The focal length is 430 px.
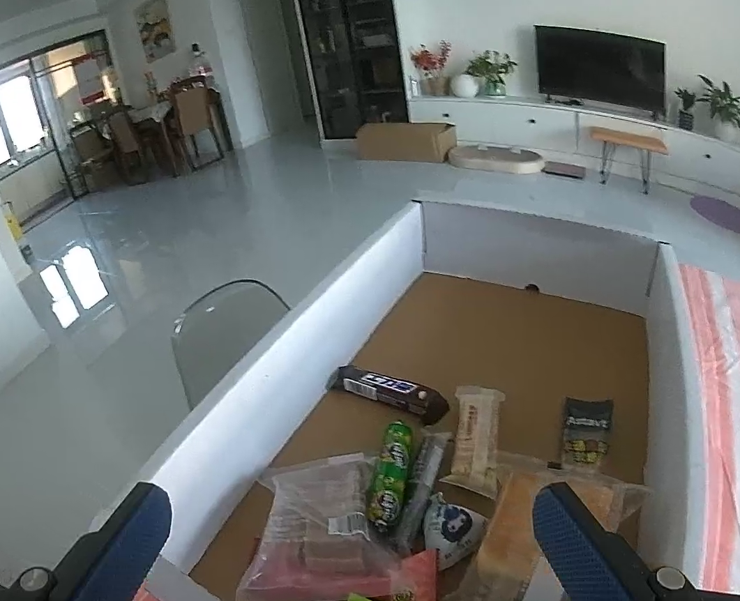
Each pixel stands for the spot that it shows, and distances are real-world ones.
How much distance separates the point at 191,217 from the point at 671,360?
2.78m

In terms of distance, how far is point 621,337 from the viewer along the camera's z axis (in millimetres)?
410

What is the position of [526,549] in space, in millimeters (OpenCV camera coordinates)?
(89, 134, 197)

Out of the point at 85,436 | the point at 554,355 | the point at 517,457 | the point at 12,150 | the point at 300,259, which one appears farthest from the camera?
the point at 12,150

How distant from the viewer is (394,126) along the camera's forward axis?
2.83 meters

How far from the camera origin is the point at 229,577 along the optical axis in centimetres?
24.6

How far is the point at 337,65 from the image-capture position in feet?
10.15

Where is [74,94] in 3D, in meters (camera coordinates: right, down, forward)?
(-3.354, -2.575, 3.722)

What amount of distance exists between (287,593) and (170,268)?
2.07 metres

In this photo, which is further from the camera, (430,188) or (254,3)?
(254,3)

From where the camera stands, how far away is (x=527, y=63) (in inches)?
98.47

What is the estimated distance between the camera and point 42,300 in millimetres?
1973

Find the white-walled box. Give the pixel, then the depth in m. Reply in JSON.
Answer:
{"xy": [274, 344], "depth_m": 0.317}

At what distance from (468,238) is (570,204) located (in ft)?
6.20

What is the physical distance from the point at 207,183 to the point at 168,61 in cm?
191.3

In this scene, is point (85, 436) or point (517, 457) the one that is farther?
point (85, 436)

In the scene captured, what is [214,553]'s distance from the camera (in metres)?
0.26

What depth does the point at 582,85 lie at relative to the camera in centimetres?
237.1
